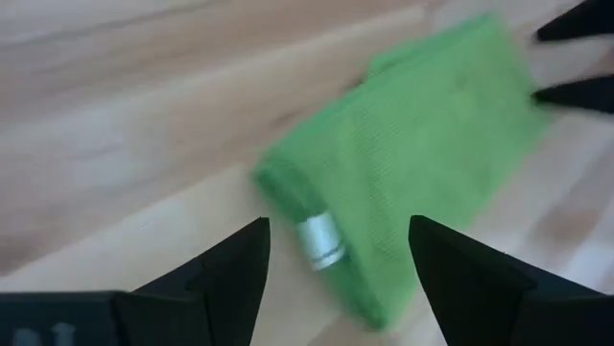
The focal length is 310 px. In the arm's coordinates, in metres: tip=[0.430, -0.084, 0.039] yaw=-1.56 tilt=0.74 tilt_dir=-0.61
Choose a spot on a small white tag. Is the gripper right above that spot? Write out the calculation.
Small white tag: at (318, 234)
Where the gripper would land: (290, 235)
Offset right in the image: about 0.010 m
Offset up in the image: about 0.000 m
Image right, in the arm's axes = (cos(yaw), sin(yaw)) = (cos(-1.56), sin(-1.56)) = (0.011, -1.000)
Image up, in the arm's axes = (-sin(yaw), cos(yaw)) = (1.000, 0.011)
Move = offset right * image right + offset up * image up = 0.010 * (0.011, -1.000) + 0.000 * (1.000, 0.011) = (0.000, -0.010) m
Target = tip + move = (0.430, -0.084) + (0.000, -0.010) = (0.430, -0.094) m
Distance to move = sqrt(0.000^2 + (-0.010)^2) = 0.010 m
Lined up (within 0.02 m)? 0.010 < 0.02, so yes
